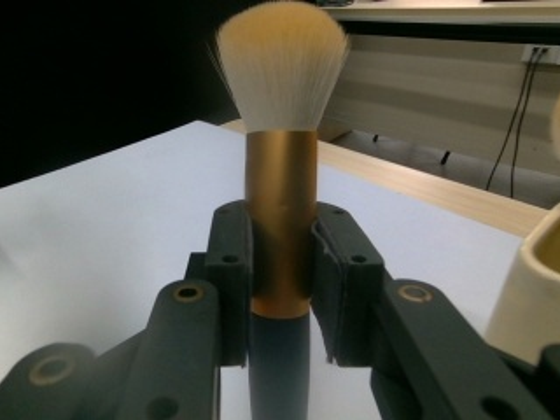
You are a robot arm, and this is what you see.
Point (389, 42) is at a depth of 1.46 m.
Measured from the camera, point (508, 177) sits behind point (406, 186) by 0.92 m.
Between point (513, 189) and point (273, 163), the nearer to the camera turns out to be point (273, 163).
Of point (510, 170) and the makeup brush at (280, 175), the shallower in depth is the makeup brush at (280, 175).
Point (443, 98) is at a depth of 1.43 m.
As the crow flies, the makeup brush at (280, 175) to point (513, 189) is 1.58 m.
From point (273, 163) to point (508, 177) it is 1.56 m.
